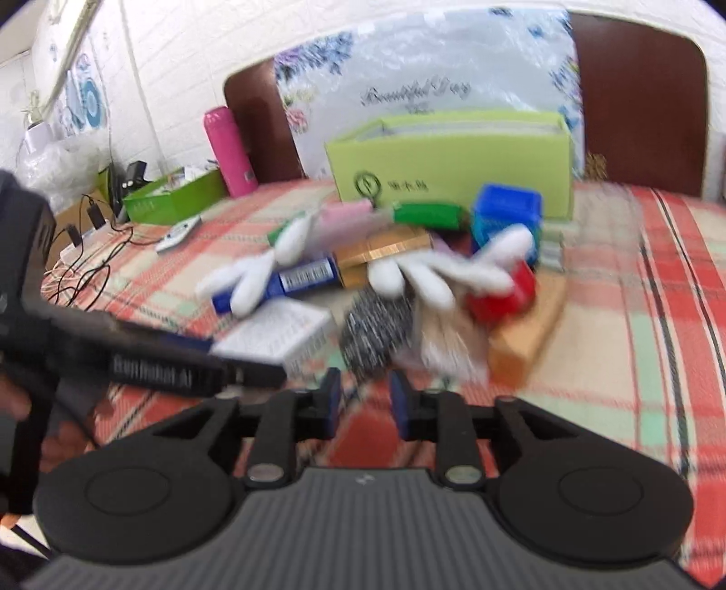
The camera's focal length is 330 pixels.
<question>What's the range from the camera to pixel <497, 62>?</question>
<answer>roughly 349 mm</answer>
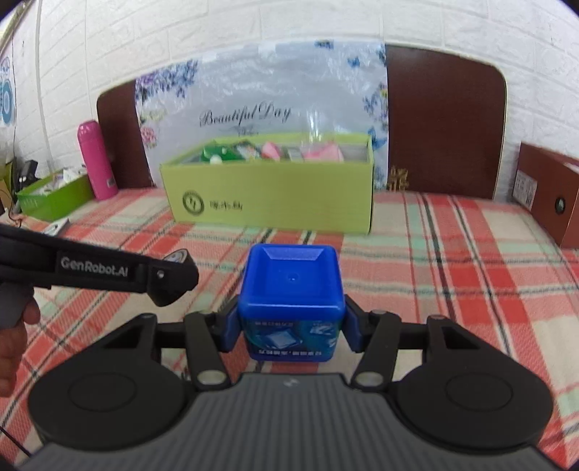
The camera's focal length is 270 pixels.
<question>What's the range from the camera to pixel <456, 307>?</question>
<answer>roughly 207 mm</answer>
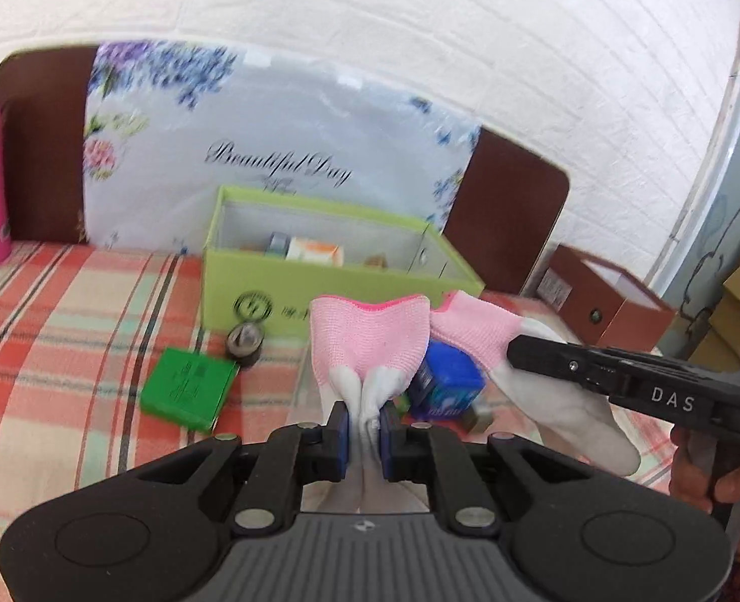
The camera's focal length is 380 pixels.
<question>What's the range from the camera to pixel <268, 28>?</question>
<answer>roughly 329 mm</answer>
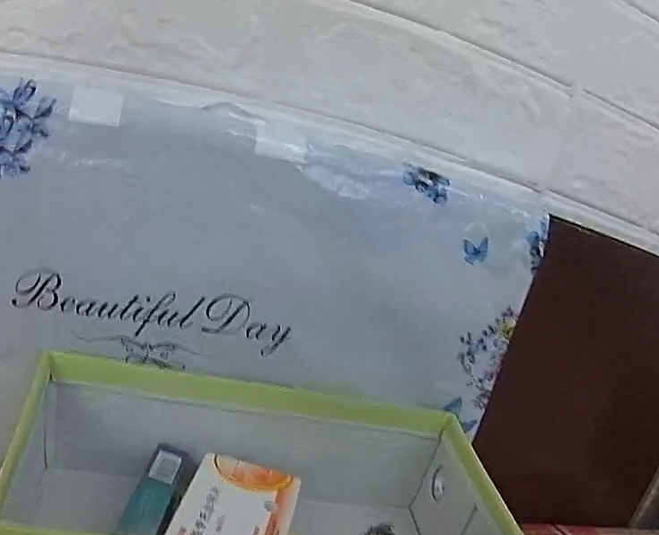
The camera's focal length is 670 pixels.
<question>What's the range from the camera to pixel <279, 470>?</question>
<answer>roughly 442 mm</answer>
